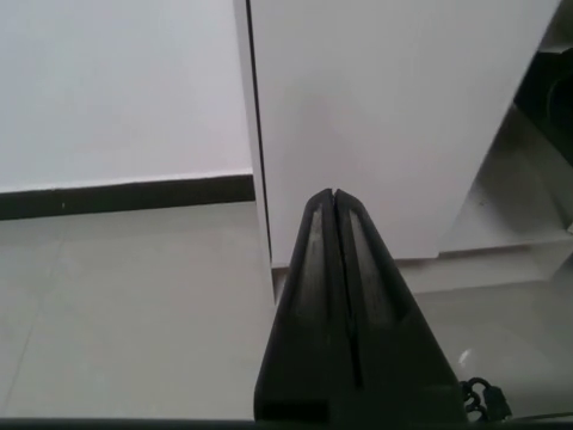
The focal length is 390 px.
- Where along the depth axis is point column 566, row 221, counting from the camera? I need it in mm.
- 679 millimetres
- distance from camera to the tiled floor @ column 100, row 323? I need it in mm.
- 712 millimetres
- So how far away from us is point column 190, row 87 in this picture? I need it in mm.
- 685 millimetres
- Please determine how far apart point column 546, row 250 and the tiled floor @ column 100, row 323 are. I need it in mm.
- 870 millimetres
- Next: point column 209, row 148 or point column 23, row 40, which is closer to the camera?
- point column 23, row 40
- Let me know the depth of point column 542, row 319. I need it in mm.
- 738 millimetres
- Compute the depth of point column 546, row 250 in camera coordinates. I need it in mm.
- 750 millimetres
